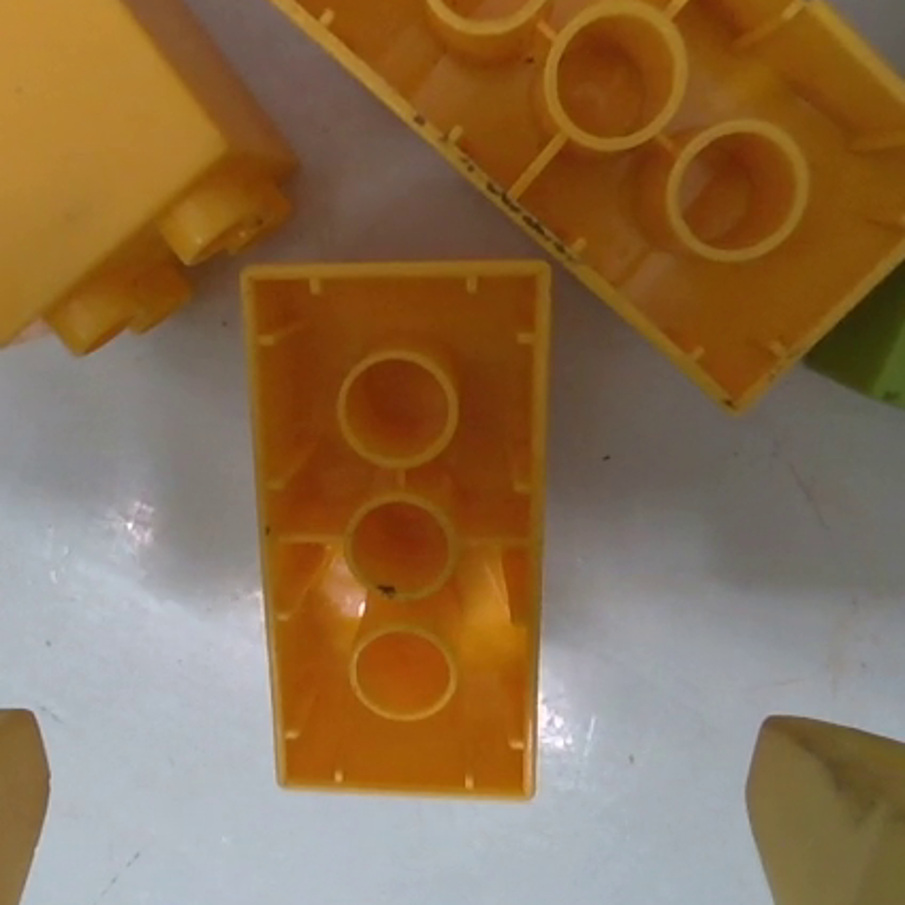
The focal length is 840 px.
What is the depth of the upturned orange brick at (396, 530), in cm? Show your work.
Actual span ≈ 3.0 cm
Endpoints: (263, 530), (543, 530)
Span in the image = 543 − 263 = 280 px
Depth = focal length × actual span ÷ span in the image = 840 × 3.0 ÷ 280 = 9.0 cm
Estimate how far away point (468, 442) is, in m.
0.10
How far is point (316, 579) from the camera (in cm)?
10.2
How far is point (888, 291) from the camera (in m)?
0.09
